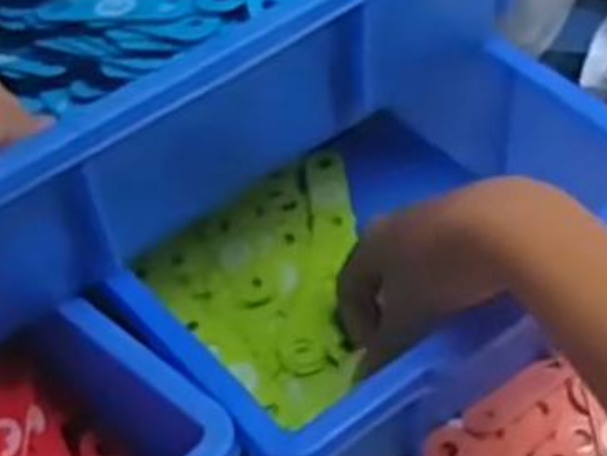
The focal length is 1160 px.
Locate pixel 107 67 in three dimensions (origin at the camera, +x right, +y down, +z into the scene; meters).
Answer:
(-0.088, -0.072, 0.518)

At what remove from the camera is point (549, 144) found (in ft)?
1.988

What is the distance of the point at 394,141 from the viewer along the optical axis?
0.716 m

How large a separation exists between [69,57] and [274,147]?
104 mm

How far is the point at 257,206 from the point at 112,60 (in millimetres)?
175

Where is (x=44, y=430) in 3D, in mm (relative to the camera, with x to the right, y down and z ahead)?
(-120, 93, 538)

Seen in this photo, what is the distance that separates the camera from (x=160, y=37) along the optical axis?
517mm

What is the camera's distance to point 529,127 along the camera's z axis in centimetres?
61.1

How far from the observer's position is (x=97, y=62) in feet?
1.714

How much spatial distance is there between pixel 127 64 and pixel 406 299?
0.161 m

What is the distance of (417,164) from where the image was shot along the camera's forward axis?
71.8cm

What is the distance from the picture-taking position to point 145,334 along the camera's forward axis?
49.9 cm

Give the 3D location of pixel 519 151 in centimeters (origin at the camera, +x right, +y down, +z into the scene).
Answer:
(11.7, -4.2, 62.7)

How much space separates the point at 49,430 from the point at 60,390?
0.065 ft

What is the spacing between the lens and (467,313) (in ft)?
1.581

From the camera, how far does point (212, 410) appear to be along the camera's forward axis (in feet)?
1.554
